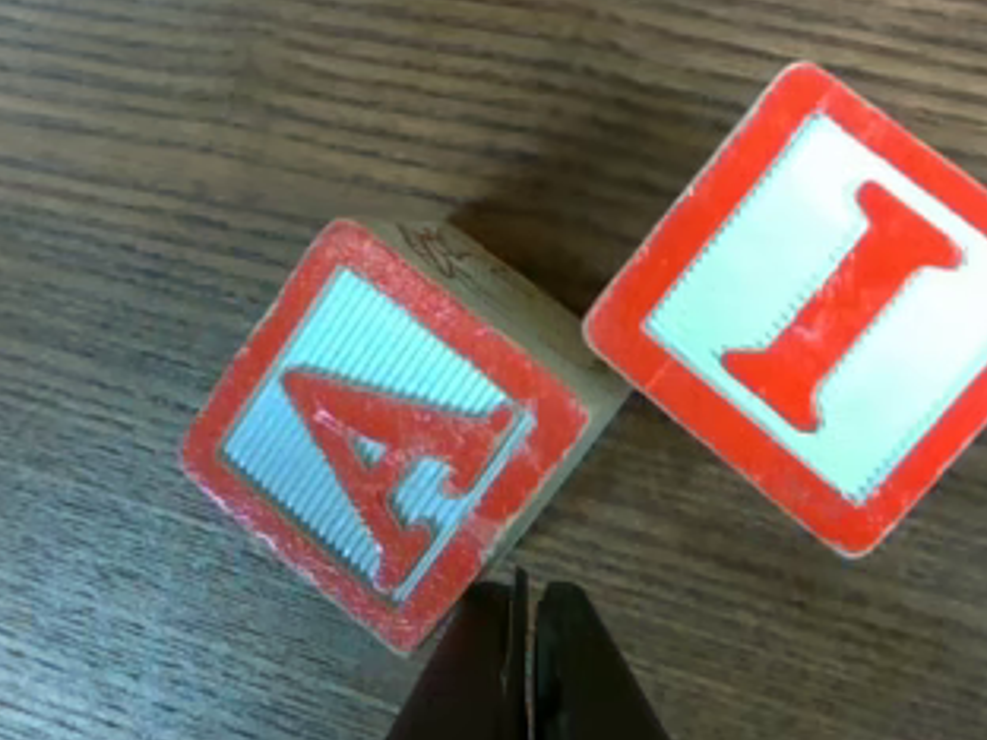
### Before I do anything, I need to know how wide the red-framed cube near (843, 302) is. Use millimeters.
That'd be about 29 millimeters.

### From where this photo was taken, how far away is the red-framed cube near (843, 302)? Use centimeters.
That's 8.2 centimeters.

